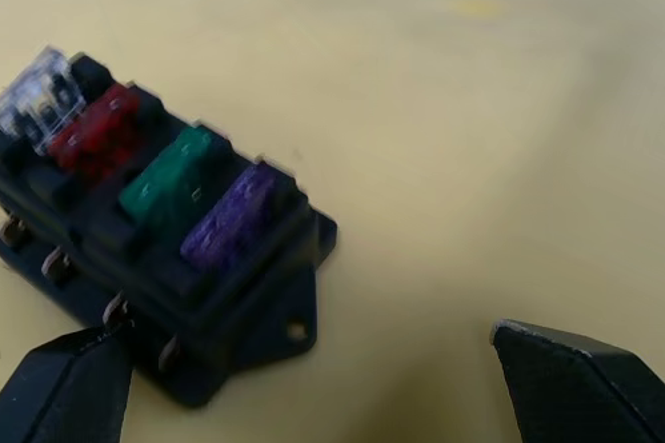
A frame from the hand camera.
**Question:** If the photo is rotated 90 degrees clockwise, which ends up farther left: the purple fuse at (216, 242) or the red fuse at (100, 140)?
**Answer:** the purple fuse

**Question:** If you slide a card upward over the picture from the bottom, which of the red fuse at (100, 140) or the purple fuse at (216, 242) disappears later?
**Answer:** the red fuse

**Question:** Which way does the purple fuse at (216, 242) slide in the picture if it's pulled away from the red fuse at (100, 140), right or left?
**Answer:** right

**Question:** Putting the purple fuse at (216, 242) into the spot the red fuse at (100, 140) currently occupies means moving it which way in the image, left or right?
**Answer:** left

